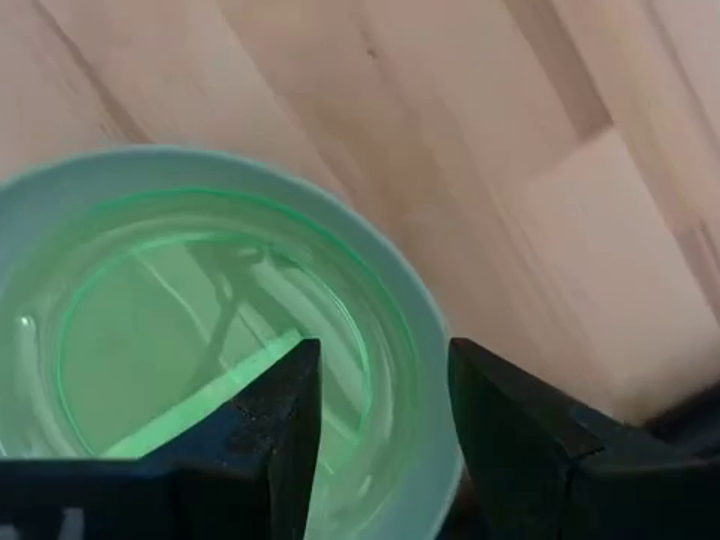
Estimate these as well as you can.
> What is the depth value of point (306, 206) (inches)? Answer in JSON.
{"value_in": 6.4}
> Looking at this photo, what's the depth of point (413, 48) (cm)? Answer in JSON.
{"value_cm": 16.4}
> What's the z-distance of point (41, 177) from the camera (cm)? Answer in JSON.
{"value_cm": 14.3}
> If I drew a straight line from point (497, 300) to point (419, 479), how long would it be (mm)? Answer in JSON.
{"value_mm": 72}
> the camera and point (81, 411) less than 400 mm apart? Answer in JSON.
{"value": true}
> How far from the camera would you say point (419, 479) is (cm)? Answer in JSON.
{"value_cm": 17.3}
